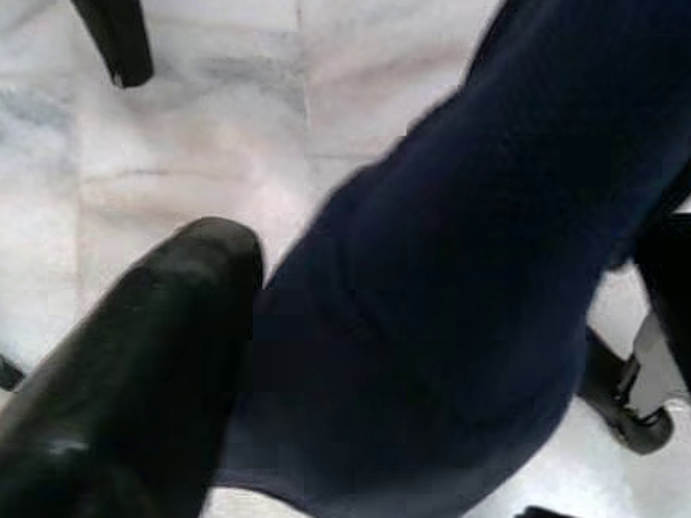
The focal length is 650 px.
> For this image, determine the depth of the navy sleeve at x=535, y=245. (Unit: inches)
It's roughly 2.8 inches from the lens.
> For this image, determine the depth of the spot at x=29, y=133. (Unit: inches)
It's roughly 33.1 inches from the lens.
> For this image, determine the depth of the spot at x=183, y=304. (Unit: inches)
It's roughly 2.9 inches from the lens.
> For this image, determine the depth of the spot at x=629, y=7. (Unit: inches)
It's roughly 2.5 inches from the lens.
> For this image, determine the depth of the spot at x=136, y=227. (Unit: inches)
It's roughly 31.7 inches from the lens.
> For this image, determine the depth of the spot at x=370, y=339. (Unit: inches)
It's roughly 3.2 inches from the lens.
